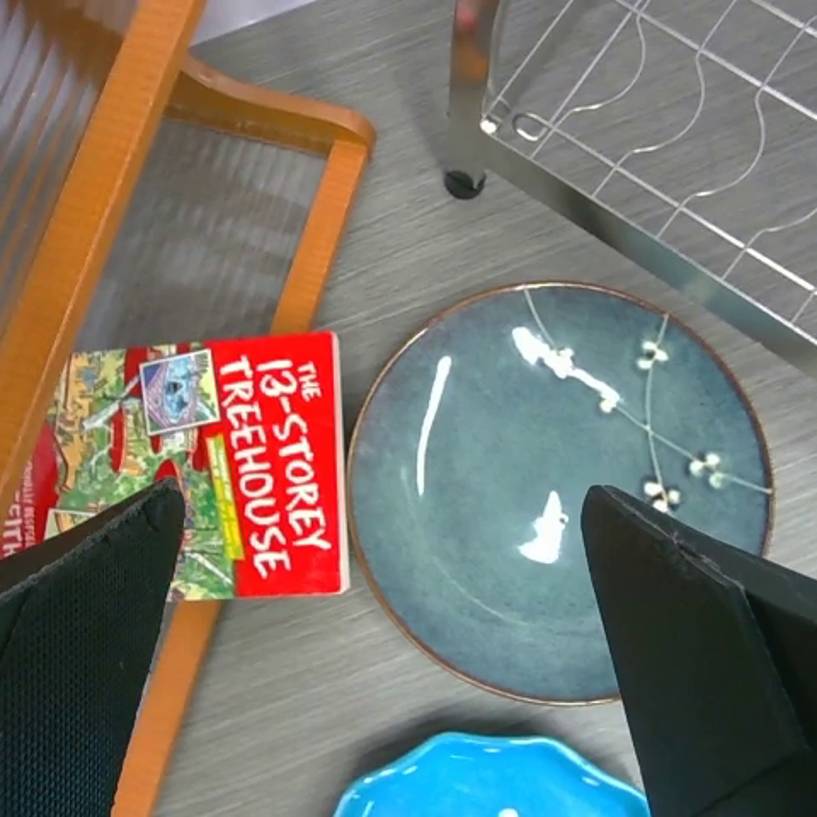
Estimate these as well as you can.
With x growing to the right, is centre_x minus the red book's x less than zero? No.
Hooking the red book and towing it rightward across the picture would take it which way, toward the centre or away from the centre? Toward the centre.
